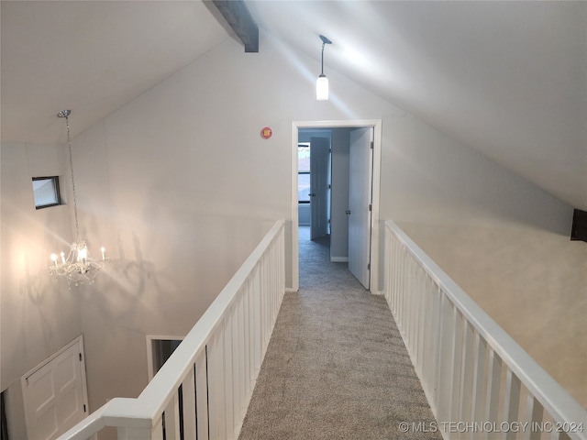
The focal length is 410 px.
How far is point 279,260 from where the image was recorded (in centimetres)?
391

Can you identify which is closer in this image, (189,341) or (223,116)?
(189,341)

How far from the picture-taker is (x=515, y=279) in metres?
4.34

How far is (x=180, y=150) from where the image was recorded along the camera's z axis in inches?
182

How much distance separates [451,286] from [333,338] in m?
1.50

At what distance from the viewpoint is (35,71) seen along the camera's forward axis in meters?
3.11

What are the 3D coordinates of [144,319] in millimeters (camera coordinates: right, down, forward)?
(-1850, 1235, 5043)

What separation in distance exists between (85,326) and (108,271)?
0.83m

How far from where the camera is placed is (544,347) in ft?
14.3

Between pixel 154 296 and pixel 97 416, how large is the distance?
3.99 meters

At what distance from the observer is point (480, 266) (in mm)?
4383

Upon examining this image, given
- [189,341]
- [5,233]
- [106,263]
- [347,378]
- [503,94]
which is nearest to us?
[189,341]

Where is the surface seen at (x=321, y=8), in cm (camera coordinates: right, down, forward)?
(17, -130, 250)

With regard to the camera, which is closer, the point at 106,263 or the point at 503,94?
the point at 503,94

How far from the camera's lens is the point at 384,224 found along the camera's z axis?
439cm

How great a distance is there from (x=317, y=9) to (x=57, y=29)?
1.79 meters

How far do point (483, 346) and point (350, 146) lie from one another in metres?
3.75

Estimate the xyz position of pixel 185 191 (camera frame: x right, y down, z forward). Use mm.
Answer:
(-1248, -335, 4703)

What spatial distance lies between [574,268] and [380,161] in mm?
2315

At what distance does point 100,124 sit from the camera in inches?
184

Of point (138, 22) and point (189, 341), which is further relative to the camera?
point (138, 22)

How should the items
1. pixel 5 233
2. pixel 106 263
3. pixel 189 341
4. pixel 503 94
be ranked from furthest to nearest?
pixel 106 263 > pixel 5 233 > pixel 503 94 > pixel 189 341

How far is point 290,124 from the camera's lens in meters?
4.42
